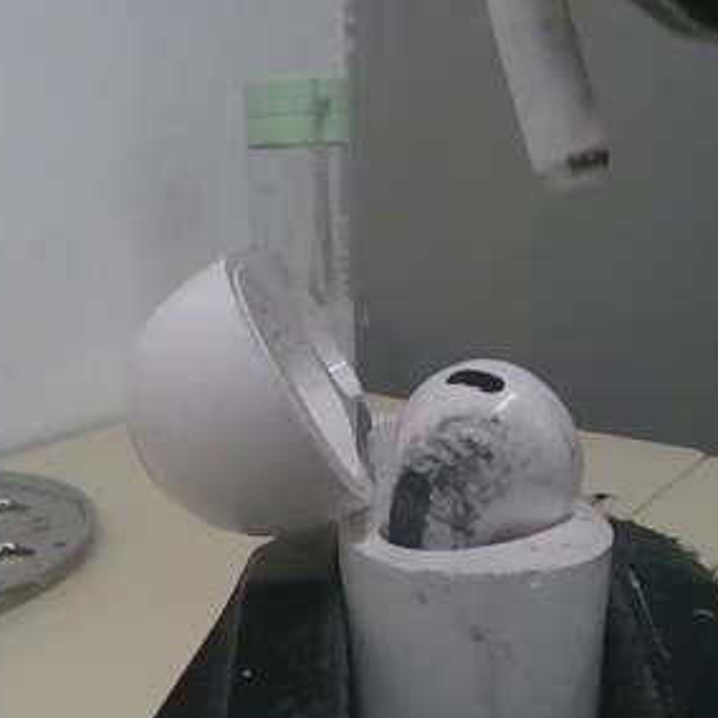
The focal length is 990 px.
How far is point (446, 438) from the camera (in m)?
0.07
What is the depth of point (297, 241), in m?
0.73
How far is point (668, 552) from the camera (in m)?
0.08
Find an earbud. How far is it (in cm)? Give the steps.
Location: (489, 448)
Opposite edges: (395, 456), (580, 456)
Apparent size = 580 − 395 = 185 px
Physical size ≈ 1.4 cm
Depth = focal length × physical size ÷ apparent size = 990 × 1.4 ÷ 185 = 7.5 cm
